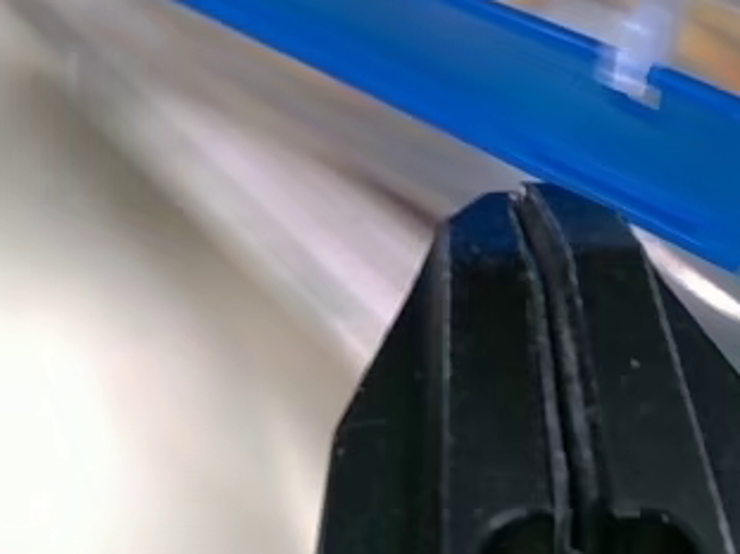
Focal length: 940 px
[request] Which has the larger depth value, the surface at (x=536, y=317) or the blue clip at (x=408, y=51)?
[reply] the blue clip at (x=408, y=51)
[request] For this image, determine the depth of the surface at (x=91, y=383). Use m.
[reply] approx. 0.202m
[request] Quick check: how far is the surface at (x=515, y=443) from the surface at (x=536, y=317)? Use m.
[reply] approx. 0.011m
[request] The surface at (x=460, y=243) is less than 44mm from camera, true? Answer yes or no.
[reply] no
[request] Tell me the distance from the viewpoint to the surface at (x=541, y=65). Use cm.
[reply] approx. 10.5cm
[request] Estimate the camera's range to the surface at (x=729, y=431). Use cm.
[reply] approx. 6.3cm
